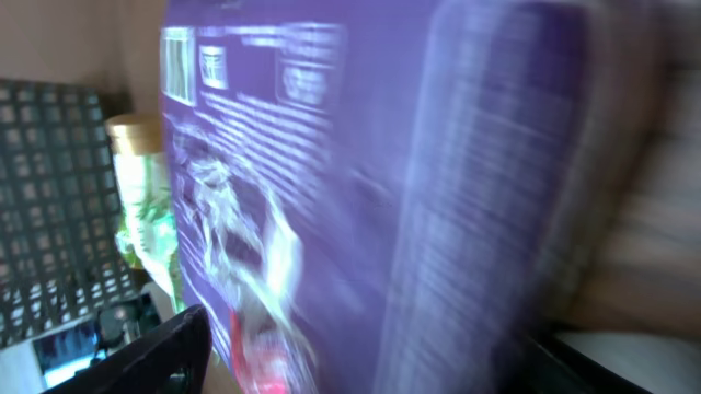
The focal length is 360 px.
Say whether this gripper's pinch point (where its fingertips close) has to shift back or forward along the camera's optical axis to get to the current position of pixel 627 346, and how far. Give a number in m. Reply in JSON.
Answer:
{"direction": "back", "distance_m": 0.021}

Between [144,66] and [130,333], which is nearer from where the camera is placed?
[144,66]

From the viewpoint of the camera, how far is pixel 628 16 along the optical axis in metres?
0.065

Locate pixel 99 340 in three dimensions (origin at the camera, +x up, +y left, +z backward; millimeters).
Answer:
(-1016, 1734, -2458)

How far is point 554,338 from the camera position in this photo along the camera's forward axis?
72 millimetres

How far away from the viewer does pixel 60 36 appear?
0.584 m

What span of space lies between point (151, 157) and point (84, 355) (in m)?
2.750

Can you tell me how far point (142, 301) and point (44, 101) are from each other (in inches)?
129.72

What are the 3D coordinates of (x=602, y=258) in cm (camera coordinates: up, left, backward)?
(-1.3, -5.4, -7.4)

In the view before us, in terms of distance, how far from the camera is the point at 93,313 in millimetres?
583

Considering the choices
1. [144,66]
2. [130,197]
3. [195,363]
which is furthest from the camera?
[144,66]

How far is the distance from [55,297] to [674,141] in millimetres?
703

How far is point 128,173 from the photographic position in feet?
0.963

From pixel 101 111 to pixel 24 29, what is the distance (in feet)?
0.708

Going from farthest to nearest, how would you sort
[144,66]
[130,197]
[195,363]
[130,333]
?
[130,333]
[144,66]
[130,197]
[195,363]

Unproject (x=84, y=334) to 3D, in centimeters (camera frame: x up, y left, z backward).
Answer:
(-98.8, 186.7, -250.2)

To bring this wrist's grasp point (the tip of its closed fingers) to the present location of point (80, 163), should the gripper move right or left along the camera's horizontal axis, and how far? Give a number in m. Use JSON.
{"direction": "left", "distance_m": 0.383}

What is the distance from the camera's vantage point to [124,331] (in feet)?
8.622

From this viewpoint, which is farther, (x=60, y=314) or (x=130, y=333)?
(x=130, y=333)

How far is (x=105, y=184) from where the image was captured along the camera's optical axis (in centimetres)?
53.5

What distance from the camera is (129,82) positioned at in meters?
0.534

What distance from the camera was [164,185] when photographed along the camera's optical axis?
1.008 feet

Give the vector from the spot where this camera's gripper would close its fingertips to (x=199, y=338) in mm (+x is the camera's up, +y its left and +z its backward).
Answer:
(-2, 38, 4)

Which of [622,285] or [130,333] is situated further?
[130,333]

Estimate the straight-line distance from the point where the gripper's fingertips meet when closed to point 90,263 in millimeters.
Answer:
609

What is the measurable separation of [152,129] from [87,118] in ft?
0.988
